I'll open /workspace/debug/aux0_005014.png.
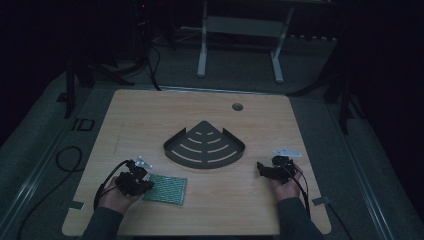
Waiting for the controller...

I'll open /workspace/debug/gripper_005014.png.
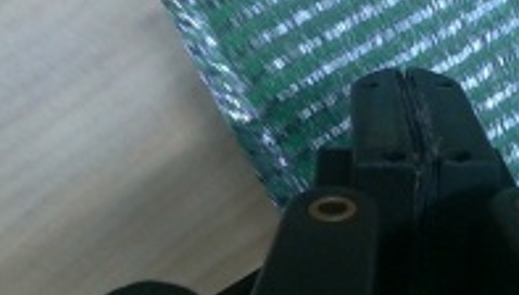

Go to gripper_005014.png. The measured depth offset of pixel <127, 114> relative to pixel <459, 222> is 2.3 inches.
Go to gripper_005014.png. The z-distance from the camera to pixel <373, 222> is 2.8 inches.
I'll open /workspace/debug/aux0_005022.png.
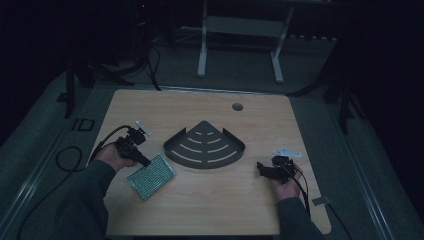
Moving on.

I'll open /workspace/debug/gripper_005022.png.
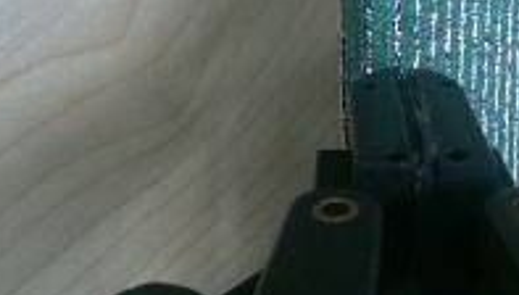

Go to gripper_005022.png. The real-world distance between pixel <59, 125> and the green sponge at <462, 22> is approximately 4.2 inches.
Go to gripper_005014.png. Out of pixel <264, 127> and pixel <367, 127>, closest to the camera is pixel <367, 127>.
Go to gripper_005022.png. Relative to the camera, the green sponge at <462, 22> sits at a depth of 5.3 inches.
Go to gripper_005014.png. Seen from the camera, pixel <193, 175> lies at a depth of 5.3 inches.
